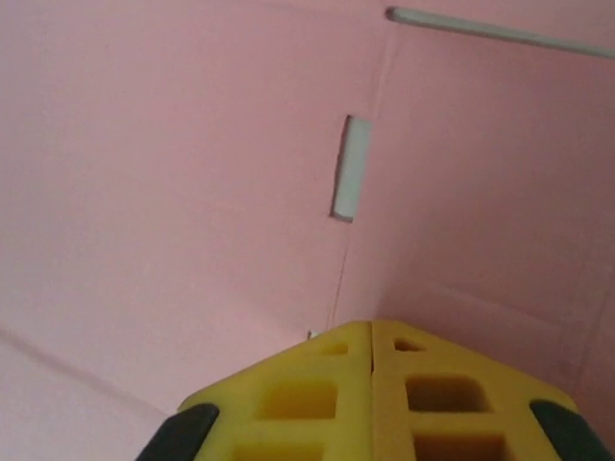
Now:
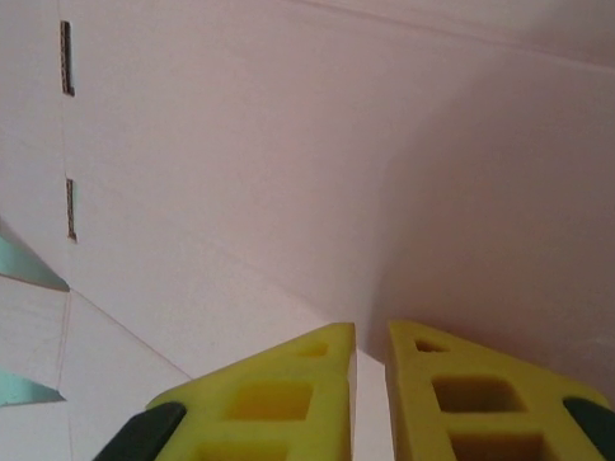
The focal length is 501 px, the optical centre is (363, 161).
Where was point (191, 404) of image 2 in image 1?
on the gripper
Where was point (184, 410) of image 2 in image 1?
on the gripper
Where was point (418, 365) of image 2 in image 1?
on the gripper
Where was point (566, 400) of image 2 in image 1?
on the gripper
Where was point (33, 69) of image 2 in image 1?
out of view
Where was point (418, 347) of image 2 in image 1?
on the gripper
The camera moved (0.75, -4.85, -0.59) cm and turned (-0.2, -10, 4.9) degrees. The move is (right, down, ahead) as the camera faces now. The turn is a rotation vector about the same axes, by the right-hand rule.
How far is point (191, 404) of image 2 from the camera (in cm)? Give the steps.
In image 1: it moves with the camera, so can't triangulate
Depth ≈ 6.3 cm
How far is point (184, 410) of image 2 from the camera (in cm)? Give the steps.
In image 1: it moves with the camera, so can't triangulate
Depth ≈ 6.2 cm
